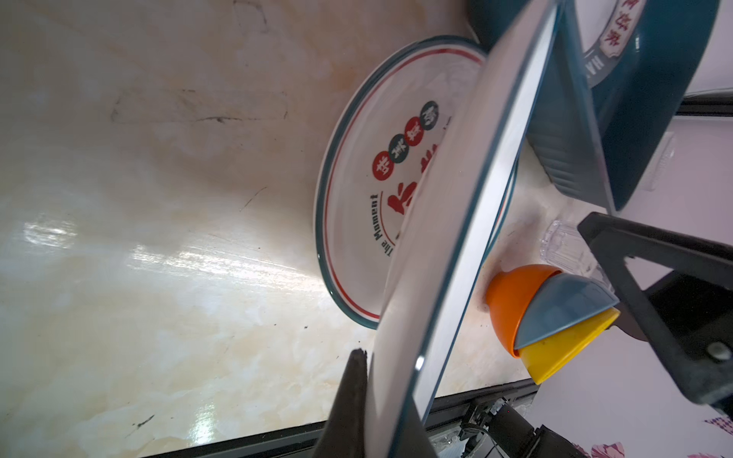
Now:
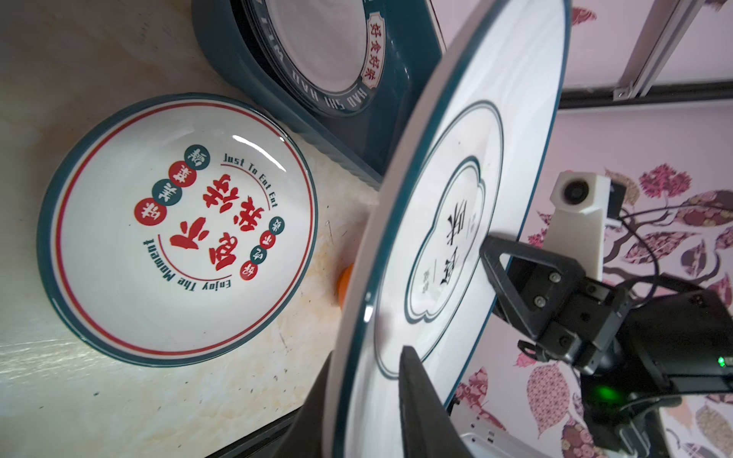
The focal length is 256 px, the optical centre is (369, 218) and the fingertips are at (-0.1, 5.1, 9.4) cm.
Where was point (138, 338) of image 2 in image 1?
[350, 289]
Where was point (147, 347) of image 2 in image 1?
[355, 301]
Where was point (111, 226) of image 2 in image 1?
[356, 173]
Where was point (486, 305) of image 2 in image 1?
out of view
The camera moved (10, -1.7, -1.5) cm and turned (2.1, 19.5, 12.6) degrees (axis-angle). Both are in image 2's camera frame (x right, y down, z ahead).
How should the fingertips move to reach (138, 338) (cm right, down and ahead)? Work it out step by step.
Match in image 1: (350, 289)
Lens distortion: small
With the camera's turn undone = (350, 289) rotated by (-2.1, -19.5, -12.6) degrees = (276, 318)
Disparity in x = 276 - 138 = 138 px
Pixels from centre = 276 - 369 = -93 px
Depth = (focal length * move right - pixels from centre * move ahead) / disparity = (256 * 10 - (-93) * (-1.5)) / 138 = (2560 - 139.5) / 138 = 2420.5 / 138 = 17.5 cm
Right of the camera ≈ -15.8 cm
Down from the camera ≈ 7.7 cm
Offset = (right, down, depth) - fingertips = (-15.8, 7.7, 17.5) - (-0.1, 5.1, 9.4) = (-15.7, 2.6, 8.1) cm
Between the fingers? no
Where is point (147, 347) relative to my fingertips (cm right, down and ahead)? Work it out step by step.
Match in image 1: (355, 301)
Lens distortion: small
With the camera's turn undone = (355, 301) rotated by (-2.1, -19.5, -12.6) degrees = (284, 329)
Disparity in x = 284 - 147 = 137 px
Pixels from centre = 284 - 369 = -85 px
Depth = (focal length * move right - pixels from centre * move ahead) / disparity = (256 * 10 - (-85) * (-1.5)) / 137 = (2560 - 127.5) / 137 = 2432.5 / 137 = 17.8 cm
Right of the camera ≈ -15.5 cm
Down from the camera ≈ 8.4 cm
Offset = (right, down, depth) - fingertips = (-15.5, 8.4, 17.8) - (-0.1, 5.1, 9.4) = (-15.4, 3.3, 8.4) cm
Between the fingers? no
